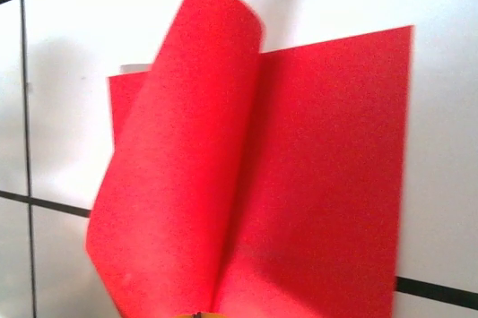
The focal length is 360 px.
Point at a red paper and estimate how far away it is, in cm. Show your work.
Position in the image: (301, 270)
Endpoints: (109, 170), (398, 213)
Size in the image = √((398 - 109)² + (213 - 170)²) = 292 px
Real size ≈ 7.9 cm
Depth = focal length × real size / size in the image = 360 × 7.9 / 292 = 9.7 cm
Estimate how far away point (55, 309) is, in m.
0.181
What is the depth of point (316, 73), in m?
0.094
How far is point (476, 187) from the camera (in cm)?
7.7
